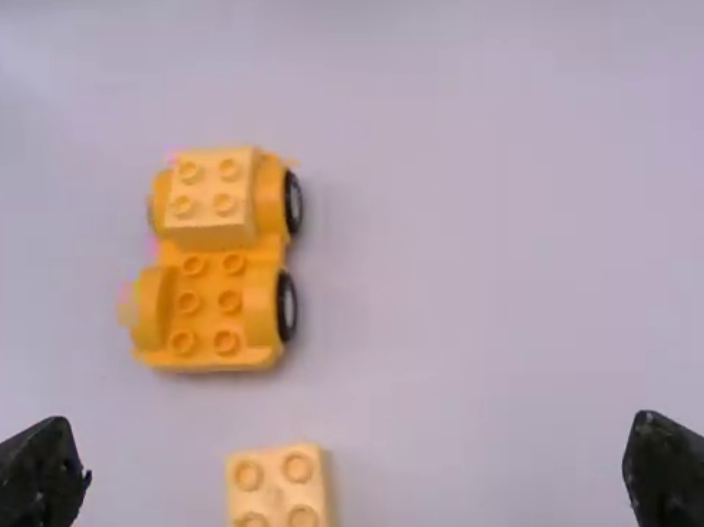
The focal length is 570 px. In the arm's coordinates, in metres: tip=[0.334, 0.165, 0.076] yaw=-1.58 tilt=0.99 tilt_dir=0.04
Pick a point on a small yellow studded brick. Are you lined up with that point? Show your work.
Small yellow studded brick: pixel (281, 506)
Spot straight below the gripper: (382, 512)
Gap right in the picture ≈ -0.032 m
Gap up in the picture ≈ 0.001 m
Picture right, in the arm's axes = (cos(yaw), sin(yaw)) = (cos(-1.58), sin(-1.58)) = (-0.009, -1.000)
Picture up, in the arm's axes = (-sin(yaw), cos(yaw)) = (1.000, -0.009)
Move = gap right × picture right + gap up × picture up = -0.032 × (-0.009, -1.000) + 0.001 × (1.000, -0.009) = (0.001, 0.032) m
New position = tip + move = (0.334, 0.165) + (0.001, 0.032) = (0.335, 0.197) m
Length of the move = √(0.001² + 0.032²) = 0.032 m
Lined up (within 0.02 m)? 0.032 ≥ 0.02, so no
